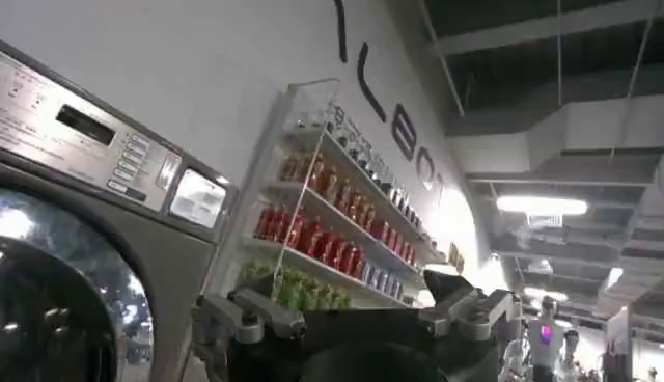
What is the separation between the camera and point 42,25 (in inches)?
46.19

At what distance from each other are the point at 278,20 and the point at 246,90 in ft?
1.83

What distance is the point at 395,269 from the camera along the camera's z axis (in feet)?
10.09

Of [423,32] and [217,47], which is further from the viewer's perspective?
[423,32]

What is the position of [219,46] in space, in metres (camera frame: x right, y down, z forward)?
(-0.601, -0.779, 1.759)

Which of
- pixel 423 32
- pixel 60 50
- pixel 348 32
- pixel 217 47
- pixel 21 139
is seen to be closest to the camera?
pixel 21 139

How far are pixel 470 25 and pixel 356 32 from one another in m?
1.70

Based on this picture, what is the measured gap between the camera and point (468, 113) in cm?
497.7

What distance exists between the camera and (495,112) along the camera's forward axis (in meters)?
4.75

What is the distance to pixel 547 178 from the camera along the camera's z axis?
548.5 cm

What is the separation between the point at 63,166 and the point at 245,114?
1.51 metres

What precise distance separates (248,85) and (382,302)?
81.52 inches

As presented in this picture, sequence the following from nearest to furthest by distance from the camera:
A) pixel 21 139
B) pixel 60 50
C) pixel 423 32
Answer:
pixel 21 139 < pixel 60 50 < pixel 423 32

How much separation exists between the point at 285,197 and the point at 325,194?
0.26 meters

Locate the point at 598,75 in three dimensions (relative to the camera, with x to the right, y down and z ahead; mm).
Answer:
(3158, -1474, 4095)

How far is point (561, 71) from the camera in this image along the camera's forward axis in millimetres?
4243

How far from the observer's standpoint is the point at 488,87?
4986 millimetres

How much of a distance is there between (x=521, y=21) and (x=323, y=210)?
3.12 m

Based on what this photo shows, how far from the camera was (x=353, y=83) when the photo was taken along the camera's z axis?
284.6 cm

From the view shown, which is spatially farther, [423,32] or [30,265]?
[423,32]

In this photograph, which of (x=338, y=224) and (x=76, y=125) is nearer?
(x=76, y=125)

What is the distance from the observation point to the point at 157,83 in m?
1.50

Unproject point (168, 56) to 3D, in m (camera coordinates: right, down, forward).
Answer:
(-0.758, -0.637, 1.542)
